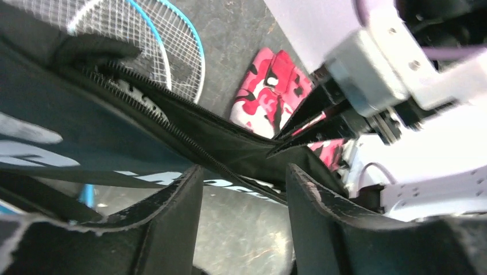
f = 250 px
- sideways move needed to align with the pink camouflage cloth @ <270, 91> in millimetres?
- 52 millimetres to the right
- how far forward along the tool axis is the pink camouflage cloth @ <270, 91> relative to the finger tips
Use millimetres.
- 326 millimetres
